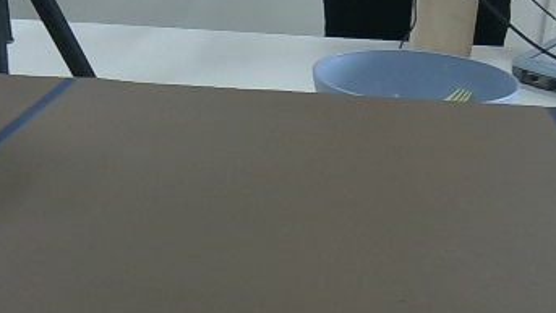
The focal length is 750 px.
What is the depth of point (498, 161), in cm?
50.7
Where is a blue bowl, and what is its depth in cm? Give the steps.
Position in the image: (365, 73)
Opposite edges: (313, 68), (515, 80)
Apparent size = sqrt((515 - 313)^2 + (80 - 68)^2) = 202 px
Actual size: about 19.4 cm
Distance = focal length * actual size / apparent size = 750 * 19.4 / 202 = 72.0 cm
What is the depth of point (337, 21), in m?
1.594
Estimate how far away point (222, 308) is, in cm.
33.1
